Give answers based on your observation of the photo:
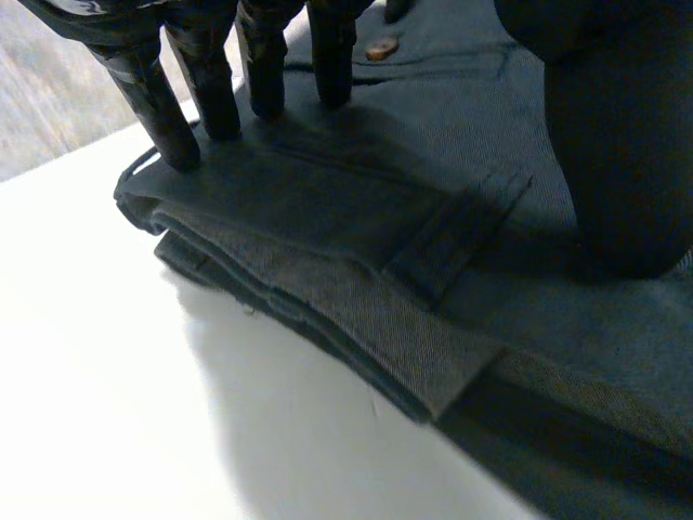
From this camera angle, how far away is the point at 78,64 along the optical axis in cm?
50.7

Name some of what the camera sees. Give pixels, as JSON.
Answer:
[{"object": "garment", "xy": [358, 271]}, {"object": "small coppery button", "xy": [381, 49]}]

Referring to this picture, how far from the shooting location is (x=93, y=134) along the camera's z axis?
0.541 metres

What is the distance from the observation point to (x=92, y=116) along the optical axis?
0.533 metres

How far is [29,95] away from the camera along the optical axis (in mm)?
489

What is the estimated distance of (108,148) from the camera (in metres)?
0.479
